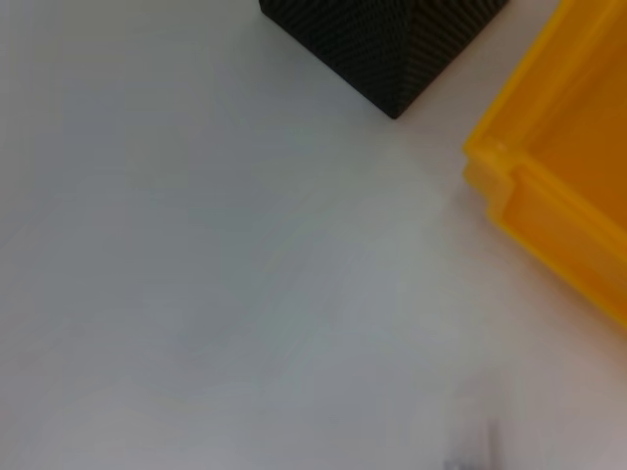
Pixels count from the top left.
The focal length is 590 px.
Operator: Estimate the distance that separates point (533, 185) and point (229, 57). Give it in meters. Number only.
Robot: 0.134
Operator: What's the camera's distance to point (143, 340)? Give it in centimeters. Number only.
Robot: 21.2
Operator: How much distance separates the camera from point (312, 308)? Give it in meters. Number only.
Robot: 0.211
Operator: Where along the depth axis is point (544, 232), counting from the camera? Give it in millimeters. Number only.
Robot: 173
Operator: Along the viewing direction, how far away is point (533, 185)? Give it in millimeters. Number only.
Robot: 154
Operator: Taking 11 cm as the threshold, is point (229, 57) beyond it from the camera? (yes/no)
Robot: yes
